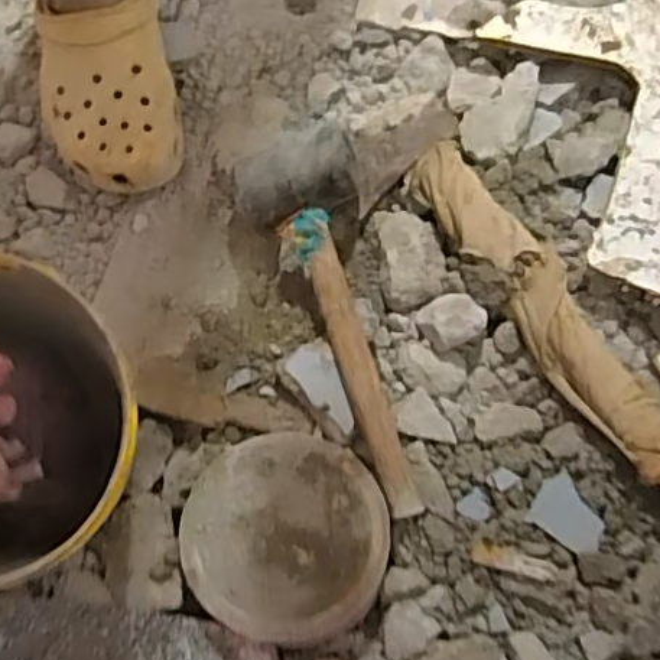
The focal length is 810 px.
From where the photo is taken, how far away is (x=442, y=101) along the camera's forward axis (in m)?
0.735

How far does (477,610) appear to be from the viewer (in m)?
0.595

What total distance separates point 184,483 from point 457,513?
21.3cm

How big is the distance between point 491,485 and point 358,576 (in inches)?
5.00

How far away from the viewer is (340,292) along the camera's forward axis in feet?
2.079

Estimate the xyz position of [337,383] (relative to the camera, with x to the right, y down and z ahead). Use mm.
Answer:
(4, 43, 626)

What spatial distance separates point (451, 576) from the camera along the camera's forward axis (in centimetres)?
60.3

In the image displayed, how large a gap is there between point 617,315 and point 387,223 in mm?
190

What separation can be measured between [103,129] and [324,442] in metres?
0.315

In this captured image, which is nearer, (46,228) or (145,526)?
(145,526)

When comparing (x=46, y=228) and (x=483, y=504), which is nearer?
(x=483, y=504)

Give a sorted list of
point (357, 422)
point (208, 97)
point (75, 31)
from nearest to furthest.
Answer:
point (357, 422)
point (75, 31)
point (208, 97)

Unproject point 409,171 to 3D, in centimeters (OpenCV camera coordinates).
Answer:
(6.1, -12.5, 69.4)

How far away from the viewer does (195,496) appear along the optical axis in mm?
595

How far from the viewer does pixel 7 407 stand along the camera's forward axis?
0.433 m

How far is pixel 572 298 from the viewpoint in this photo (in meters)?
0.659

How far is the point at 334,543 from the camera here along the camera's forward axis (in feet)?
1.888

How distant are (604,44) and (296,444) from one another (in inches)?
16.15

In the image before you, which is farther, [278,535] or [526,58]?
[526,58]

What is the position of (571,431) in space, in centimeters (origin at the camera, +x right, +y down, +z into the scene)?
(17.8, 7.9, 62.7)

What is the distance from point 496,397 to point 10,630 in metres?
0.408

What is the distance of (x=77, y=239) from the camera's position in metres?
0.694

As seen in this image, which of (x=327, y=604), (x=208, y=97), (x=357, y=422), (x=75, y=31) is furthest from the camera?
(x=208, y=97)
